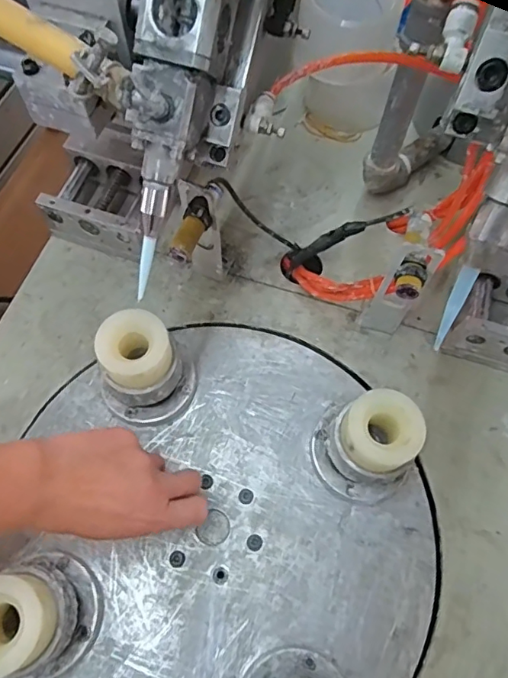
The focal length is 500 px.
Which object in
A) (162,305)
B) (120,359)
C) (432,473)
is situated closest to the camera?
(120,359)

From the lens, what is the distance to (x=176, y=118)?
0.817 ft

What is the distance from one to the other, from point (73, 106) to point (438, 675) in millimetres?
464

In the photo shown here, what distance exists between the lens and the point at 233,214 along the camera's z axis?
0.519 m

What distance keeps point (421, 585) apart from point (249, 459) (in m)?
0.161

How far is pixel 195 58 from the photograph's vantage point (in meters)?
0.238

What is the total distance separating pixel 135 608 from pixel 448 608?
0.766 ft

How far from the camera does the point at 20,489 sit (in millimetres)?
281

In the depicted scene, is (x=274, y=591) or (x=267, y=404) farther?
(x=267, y=404)

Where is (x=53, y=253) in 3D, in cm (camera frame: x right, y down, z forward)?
(-19.9, -8.4, 49.3)

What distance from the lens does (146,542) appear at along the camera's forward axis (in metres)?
0.394

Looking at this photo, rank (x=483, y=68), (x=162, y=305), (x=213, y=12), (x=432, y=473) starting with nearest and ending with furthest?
1. (x=483, y=68)
2. (x=213, y=12)
3. (x=432, y=473)
4. (x=162, y=305)

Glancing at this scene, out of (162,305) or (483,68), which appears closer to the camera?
(483,68)

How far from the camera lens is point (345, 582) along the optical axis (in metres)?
0.387

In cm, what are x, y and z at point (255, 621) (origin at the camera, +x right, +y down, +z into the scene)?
(0.1, 20.7, 37.3)

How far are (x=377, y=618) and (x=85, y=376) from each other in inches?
12.01

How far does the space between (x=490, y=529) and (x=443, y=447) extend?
7.0cm

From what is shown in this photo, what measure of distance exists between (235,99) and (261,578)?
1.090 feet

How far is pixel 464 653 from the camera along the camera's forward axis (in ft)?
1.214

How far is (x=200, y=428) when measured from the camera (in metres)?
0.430

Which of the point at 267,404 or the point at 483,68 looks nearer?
the point at 483,68

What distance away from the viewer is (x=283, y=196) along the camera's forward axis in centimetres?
53.1

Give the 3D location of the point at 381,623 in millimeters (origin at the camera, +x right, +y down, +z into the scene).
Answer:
(94, 210, 376)
